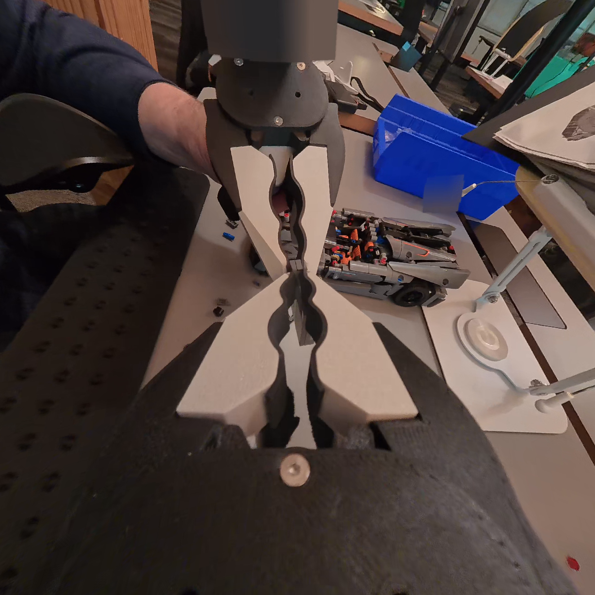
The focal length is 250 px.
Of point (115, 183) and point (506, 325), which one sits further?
point (115, 183)

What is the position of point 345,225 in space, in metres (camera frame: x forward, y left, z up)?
(0.383, -0.074, 0.110)

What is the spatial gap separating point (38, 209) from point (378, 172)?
23.25 inches

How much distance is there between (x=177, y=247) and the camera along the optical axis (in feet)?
0.950

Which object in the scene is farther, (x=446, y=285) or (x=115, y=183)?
(x=115, y=183)

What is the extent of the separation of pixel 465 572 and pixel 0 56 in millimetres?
444

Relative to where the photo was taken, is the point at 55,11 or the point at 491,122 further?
the point at 491,122

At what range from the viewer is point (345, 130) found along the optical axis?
0.635 metres

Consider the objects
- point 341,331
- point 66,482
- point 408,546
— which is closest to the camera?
point 408,546

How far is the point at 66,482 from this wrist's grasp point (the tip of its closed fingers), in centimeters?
20.1

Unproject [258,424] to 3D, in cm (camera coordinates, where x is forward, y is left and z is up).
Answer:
(7.3, 1.1, -3.7)

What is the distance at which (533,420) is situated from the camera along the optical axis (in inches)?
11.76

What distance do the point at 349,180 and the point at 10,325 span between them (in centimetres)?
52.5

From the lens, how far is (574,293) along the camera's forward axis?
59.89 inches

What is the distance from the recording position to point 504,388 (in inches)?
12.37

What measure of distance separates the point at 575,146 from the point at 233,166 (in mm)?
336

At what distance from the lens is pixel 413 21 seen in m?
3.193

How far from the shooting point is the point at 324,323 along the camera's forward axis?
0.094m

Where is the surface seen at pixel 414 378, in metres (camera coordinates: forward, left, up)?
(0.073, -0.034, -0.024)

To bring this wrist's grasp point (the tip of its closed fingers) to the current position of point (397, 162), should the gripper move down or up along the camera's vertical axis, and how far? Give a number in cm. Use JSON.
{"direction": "up", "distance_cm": 24.8}

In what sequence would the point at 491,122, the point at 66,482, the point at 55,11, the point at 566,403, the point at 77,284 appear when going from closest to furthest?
1. the point at 66,482
2. the point at 77,284
3. the point at 55,11
4. the point at 566,403
5. the point at 491,122

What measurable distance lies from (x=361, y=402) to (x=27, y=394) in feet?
0.798

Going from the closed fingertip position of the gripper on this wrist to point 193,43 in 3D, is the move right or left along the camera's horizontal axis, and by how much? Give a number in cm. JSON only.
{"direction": "left", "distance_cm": 40.1}

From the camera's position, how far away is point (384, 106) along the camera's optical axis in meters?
0.722

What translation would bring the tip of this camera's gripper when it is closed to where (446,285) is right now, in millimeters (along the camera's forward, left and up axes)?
(163, -187, 1)

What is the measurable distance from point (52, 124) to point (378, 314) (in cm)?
39.2

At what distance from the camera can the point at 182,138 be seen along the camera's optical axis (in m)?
0.236
